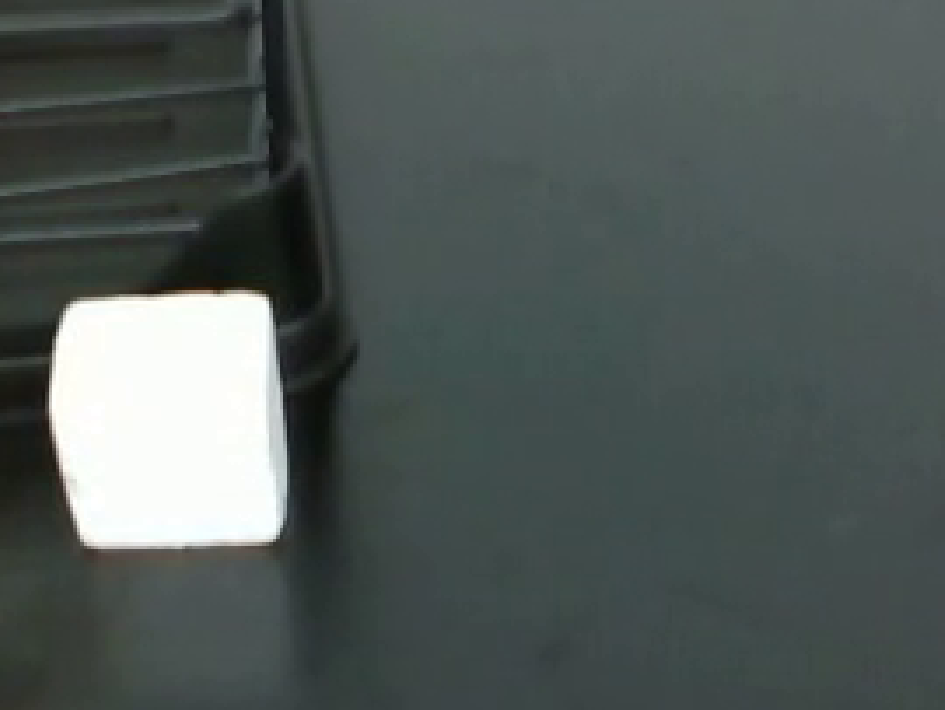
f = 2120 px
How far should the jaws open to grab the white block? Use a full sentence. To grasp the white block, the gripper must open about 40 millimetres.
